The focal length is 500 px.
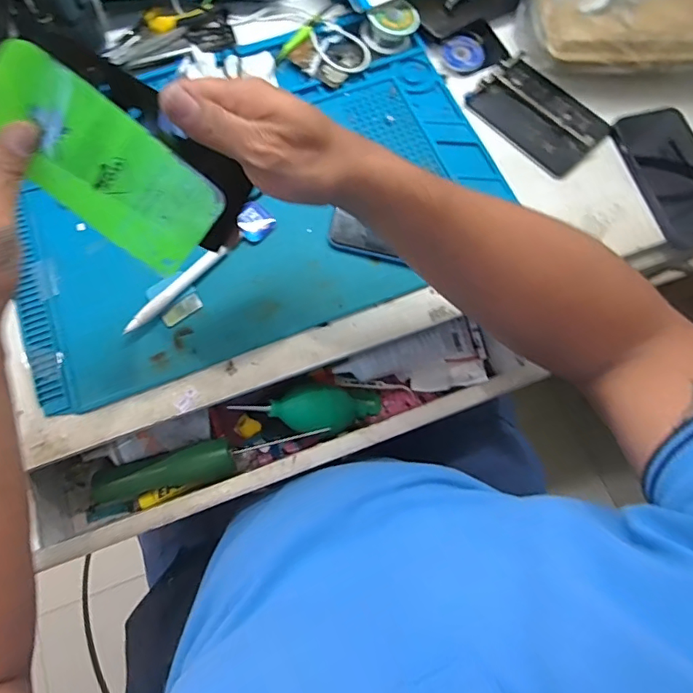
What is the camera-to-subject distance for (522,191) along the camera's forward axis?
1.665 feet

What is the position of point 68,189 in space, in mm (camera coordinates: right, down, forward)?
(-181, -101, 290)

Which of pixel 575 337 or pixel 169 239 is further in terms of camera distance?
pixel 575 337

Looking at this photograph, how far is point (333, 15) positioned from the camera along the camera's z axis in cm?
51.6

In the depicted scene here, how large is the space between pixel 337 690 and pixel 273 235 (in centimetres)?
34.1

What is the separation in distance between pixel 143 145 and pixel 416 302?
27.8 cm

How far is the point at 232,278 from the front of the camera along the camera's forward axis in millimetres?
447

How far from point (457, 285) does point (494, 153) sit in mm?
222

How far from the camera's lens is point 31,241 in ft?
1.39

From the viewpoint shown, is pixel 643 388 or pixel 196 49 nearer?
pixel 643 388

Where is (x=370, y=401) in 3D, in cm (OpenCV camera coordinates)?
(2.1, 5.3, 54.0)

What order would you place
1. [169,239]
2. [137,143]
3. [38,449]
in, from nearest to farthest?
[137,143] < [169,239] < [38,449]

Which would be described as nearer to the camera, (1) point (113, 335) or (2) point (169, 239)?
(2) point (169, 239)

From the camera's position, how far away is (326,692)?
24.6 centimetres

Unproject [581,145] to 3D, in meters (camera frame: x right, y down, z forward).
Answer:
(0.237, -0.208, 0.520)

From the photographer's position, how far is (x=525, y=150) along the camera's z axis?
0.52 meters

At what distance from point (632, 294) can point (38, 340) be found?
1.516ft

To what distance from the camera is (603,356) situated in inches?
15.02

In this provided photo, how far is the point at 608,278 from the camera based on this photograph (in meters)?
0.35

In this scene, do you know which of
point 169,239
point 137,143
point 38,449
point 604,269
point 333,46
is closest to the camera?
point 137,143

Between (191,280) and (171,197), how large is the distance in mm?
146

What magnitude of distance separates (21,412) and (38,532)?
0.10 meters

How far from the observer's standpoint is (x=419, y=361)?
534 mm
